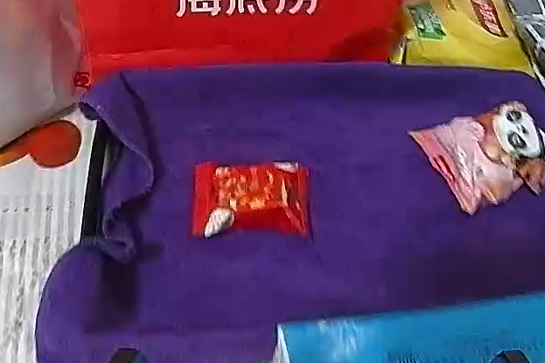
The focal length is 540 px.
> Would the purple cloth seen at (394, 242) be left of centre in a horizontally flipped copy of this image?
yes
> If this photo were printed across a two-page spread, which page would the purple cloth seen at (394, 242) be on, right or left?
right
